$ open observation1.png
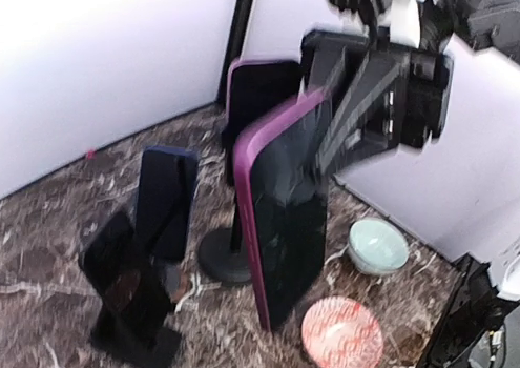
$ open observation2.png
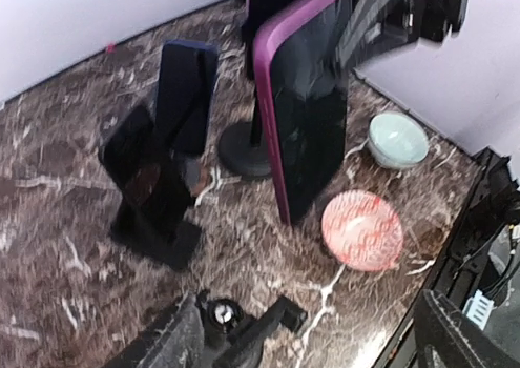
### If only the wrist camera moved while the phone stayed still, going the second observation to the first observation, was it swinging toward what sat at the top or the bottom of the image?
the top

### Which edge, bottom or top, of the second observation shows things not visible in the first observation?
bottom

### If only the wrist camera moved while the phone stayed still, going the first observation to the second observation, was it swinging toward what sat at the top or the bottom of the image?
the bottom

